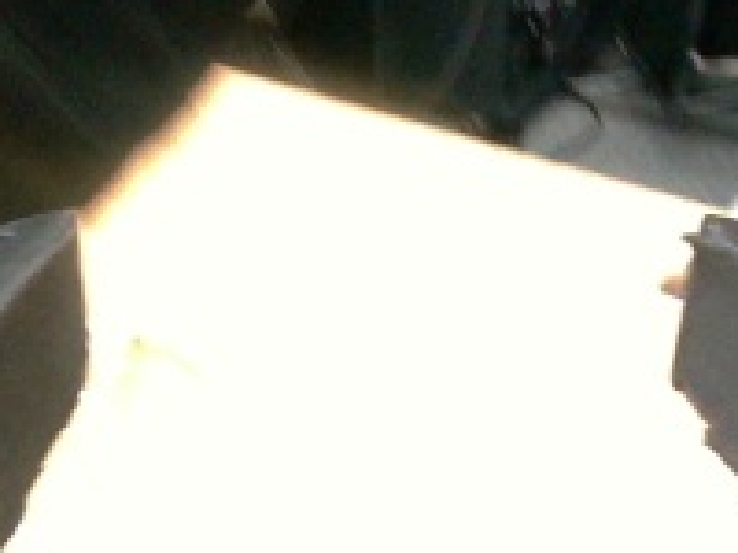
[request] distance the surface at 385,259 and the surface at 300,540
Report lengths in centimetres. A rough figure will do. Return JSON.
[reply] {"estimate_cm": 23}
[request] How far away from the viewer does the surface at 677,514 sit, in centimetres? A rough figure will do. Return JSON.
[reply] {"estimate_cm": 37}
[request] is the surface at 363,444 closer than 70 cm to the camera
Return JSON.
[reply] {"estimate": true}
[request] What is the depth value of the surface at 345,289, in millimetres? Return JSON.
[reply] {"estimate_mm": 514}
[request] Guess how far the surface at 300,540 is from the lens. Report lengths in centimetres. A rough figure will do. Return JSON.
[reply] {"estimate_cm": 36}
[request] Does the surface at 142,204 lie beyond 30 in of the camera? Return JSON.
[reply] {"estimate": false}
